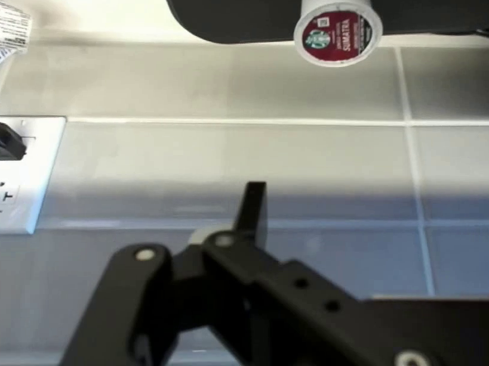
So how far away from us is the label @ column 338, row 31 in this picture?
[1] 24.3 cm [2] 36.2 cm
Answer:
1
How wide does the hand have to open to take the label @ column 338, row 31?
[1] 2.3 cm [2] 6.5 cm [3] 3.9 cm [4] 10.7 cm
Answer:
3
